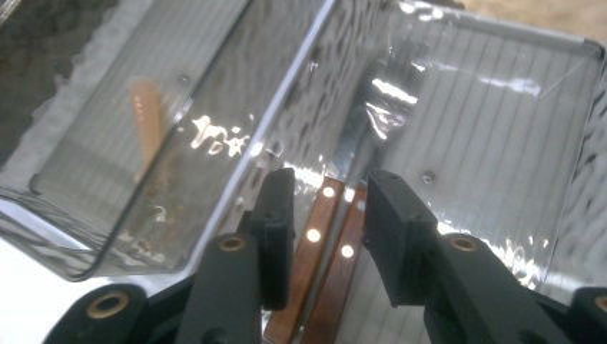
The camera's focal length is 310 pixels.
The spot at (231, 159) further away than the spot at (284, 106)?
yes
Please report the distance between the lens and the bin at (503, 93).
approx. 20.5 cm
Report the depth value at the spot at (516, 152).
approx. 19.2 cm
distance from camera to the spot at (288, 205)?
approx. 8.4 cm
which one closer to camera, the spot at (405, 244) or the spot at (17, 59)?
the spot at (405, 244)
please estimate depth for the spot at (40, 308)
approx. 21.1 cm
